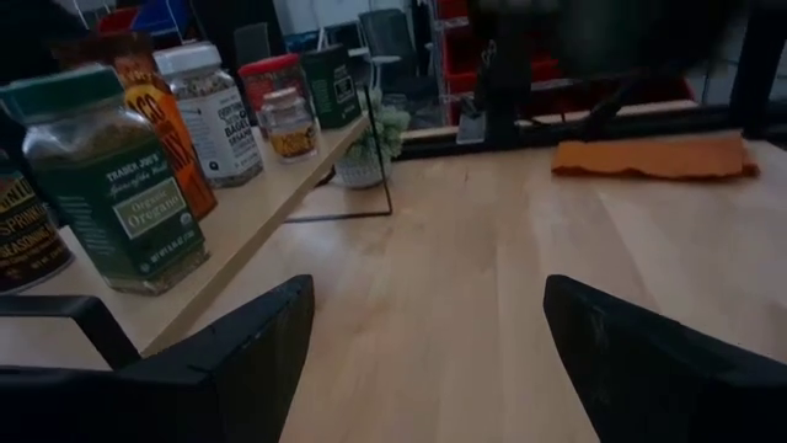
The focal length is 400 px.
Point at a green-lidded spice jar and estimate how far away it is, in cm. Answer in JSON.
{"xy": [94, 148], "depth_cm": 17.0}
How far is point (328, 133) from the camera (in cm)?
43.0
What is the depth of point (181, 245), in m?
0.212
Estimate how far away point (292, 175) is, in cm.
33.2
